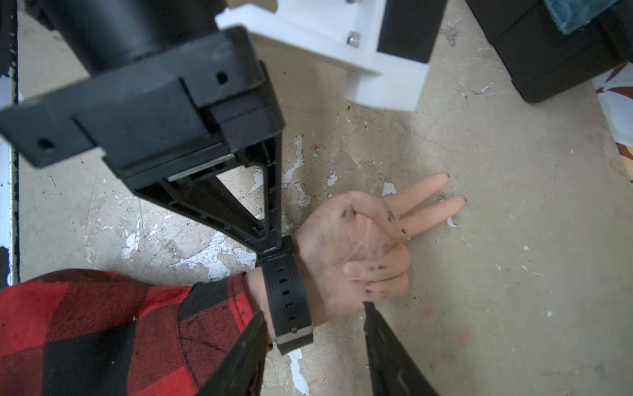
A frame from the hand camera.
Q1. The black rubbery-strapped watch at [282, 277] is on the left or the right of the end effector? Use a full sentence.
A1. To line up with the black rubbery-strapped watch, the gripper must shift left.

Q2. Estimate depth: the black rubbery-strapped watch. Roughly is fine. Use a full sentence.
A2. The depth of the black rubbery-strapped watch is 5 in.

